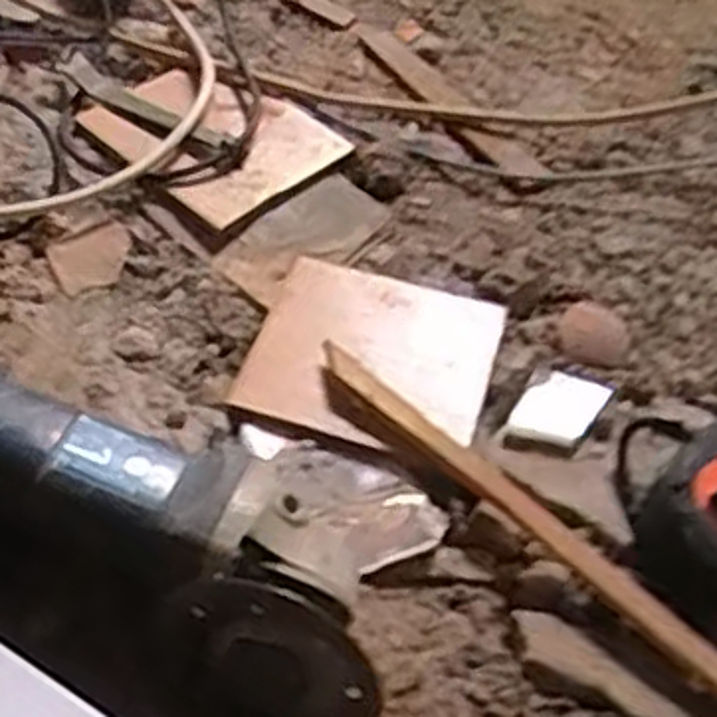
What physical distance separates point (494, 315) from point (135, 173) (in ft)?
0.82

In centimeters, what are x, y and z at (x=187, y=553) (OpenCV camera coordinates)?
(-7.5, 8.4, 50.8)

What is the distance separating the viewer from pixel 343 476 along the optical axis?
2.048ft

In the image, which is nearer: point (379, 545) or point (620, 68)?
point (379, 545)

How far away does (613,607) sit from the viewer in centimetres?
59.7

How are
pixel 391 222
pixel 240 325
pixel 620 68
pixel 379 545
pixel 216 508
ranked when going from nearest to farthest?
1. pixel 216 508
2. pixel 379 545
3. pixel 240 325
4. pixel 391 222
5. pixel 620 68

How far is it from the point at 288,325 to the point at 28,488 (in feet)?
0.69

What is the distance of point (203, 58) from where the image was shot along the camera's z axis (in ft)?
2.74

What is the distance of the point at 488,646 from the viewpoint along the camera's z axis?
1.921 ft

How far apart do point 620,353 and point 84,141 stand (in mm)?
374

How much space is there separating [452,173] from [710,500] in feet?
0.99

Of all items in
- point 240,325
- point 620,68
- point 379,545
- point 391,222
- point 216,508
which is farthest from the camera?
point 620,68

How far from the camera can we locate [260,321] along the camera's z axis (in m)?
0.69

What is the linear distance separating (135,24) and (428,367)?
40.4 centimetres

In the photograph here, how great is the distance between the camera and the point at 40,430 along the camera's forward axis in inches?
21.12

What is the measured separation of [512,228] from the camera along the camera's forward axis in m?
0.79

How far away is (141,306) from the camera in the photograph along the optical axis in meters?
0.69

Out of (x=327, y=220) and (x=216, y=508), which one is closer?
(x=216, y=508)

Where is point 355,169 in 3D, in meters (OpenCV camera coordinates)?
(-0.002, -0.129, 0.788)

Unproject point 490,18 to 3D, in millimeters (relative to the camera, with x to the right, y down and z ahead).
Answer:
(109, -283, 965)

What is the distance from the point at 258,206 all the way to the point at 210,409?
0.17m

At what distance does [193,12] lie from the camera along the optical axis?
905mm
